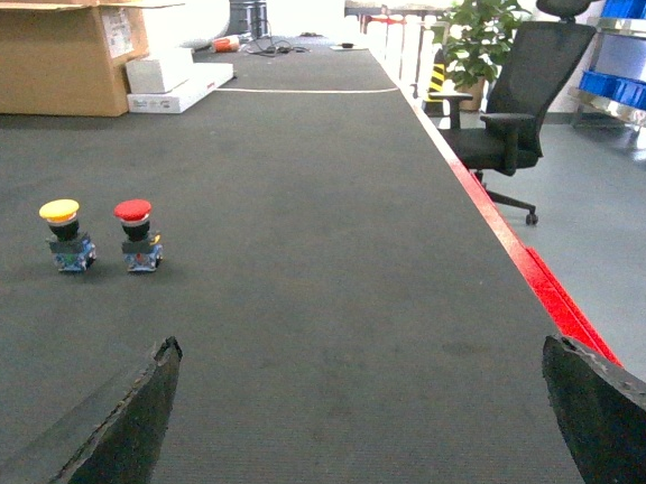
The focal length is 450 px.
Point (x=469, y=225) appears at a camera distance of 0.645 m.
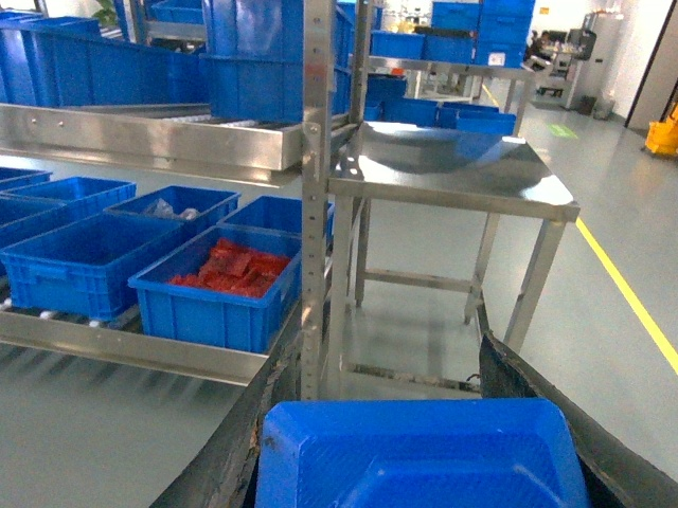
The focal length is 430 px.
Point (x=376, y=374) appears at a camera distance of 1.272 m.
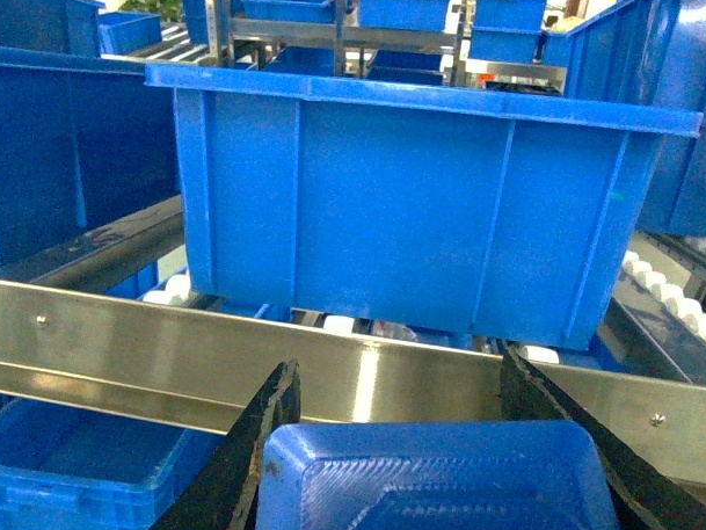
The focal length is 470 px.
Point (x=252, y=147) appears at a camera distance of 0.316 m.
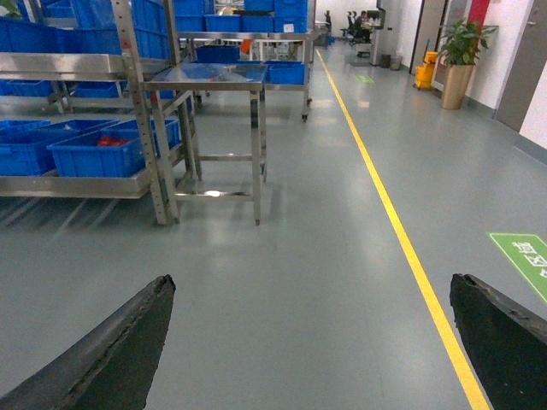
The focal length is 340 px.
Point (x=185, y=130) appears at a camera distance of 2.266 m.
